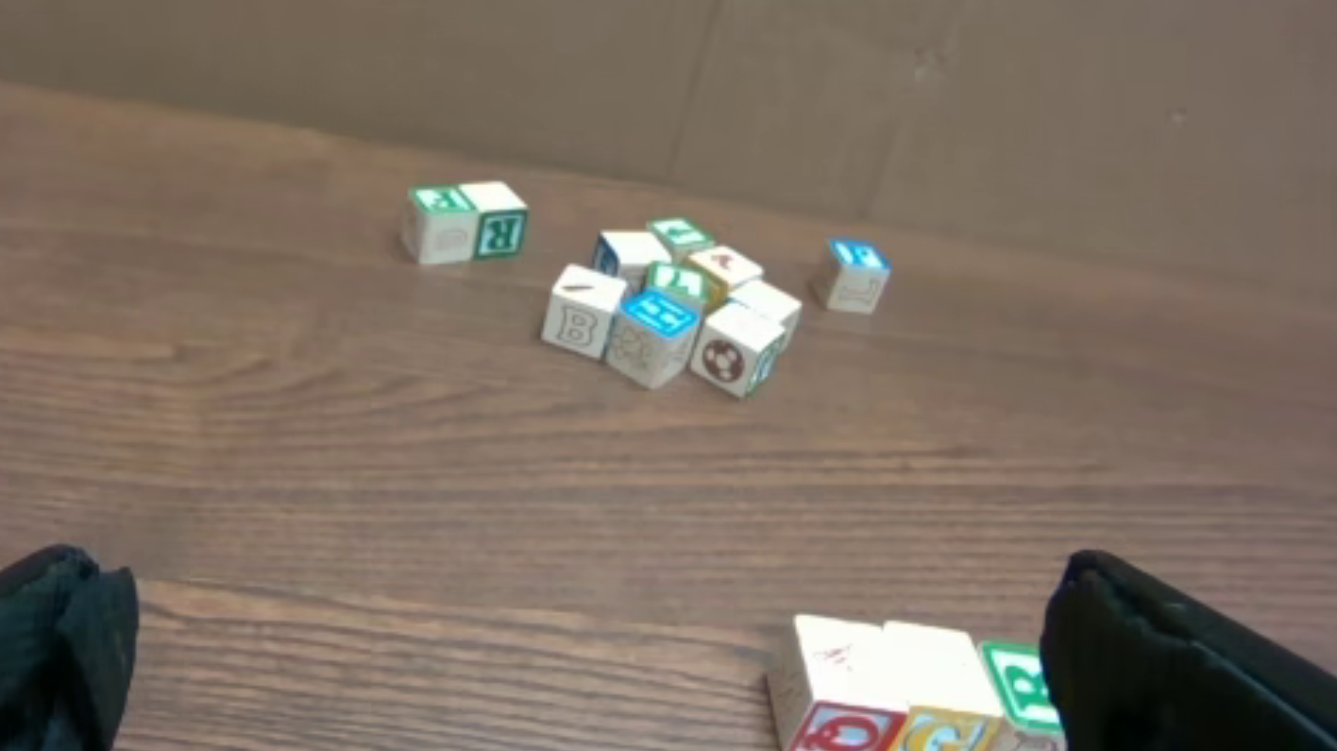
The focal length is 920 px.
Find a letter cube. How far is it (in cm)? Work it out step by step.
Position in the image: (587, 290)
Endpoints: (569, 347), (595, 272)
Apparent span = √((595 - 569)² + (347 - 272)²) = 79 px
True span ≈ 3.8 cm
Distance from the camera = focal length · true span / apparent span = 920 · 3.8 / 79 = 44.3 cm
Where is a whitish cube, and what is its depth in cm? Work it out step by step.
Position in the image: (655, 327)
Endpoints: (632, 376), (669, 302)
Apparent span = √((669 - 632)² + (376 - 302)²) = 83 px
True span ≈ 3.8 cm
Distance from the camera = focal length · true span / apparent span = 920 · 3.8 / 83 = 42.1 cm
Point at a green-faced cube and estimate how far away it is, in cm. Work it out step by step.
Position in the image: (443, 213)
Endpoints: (403, 223), (477, 223)
Apparent span = 477 - 403 = 74 px
True span ≈ 3.8 cm
Distance from the camera = focal length · true span / apparent span = 920 · 3.8 / 74 = 47.2 cm
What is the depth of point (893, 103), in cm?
62.3
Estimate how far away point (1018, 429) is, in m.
0.462
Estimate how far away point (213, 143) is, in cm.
56.3
